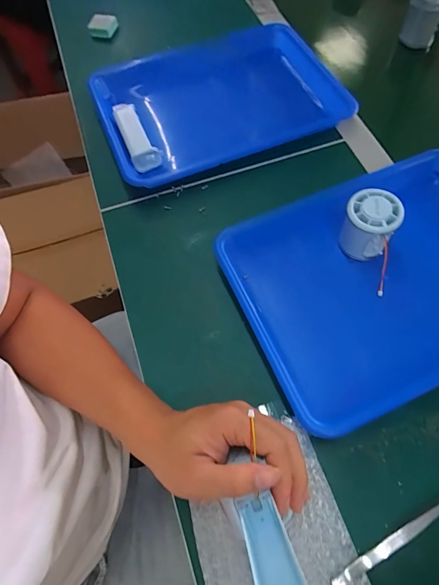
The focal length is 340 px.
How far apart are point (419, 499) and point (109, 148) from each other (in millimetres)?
559

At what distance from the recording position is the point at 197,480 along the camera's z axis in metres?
0.231

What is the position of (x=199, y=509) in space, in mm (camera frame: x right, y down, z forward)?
(-16, 191, 288)

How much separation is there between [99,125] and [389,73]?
557mm

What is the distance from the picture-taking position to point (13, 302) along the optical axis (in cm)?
35.5

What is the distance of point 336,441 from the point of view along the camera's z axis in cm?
30.4

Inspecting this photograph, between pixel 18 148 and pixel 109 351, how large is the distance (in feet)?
3.948

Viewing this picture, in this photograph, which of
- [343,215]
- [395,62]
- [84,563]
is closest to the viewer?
[84,563]

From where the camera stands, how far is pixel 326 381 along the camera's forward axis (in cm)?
32.6

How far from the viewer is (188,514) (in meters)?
0.287

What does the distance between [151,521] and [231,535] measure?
16.9 centimetres

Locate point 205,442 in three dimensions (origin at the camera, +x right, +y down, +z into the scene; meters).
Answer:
(-0.009, 0.109, 0.241)

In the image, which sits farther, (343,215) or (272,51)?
(272,51)

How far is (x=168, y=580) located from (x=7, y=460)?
0.276m

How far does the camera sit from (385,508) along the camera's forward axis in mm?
274

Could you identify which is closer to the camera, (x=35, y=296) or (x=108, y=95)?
(x=35, y=296)

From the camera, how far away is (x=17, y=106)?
122.0 cm

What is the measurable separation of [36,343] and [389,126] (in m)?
0.866

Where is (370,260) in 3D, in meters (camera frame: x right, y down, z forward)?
(0.176, -0.035, 0.386)

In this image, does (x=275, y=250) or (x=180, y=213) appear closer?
(x=275, y=250)

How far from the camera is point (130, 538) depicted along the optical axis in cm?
40.0

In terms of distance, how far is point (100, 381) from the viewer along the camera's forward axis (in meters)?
0.319

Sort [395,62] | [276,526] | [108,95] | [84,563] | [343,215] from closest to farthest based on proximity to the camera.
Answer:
[276,526] → [84,563] → [343,215] → [108,95] → [395,62]
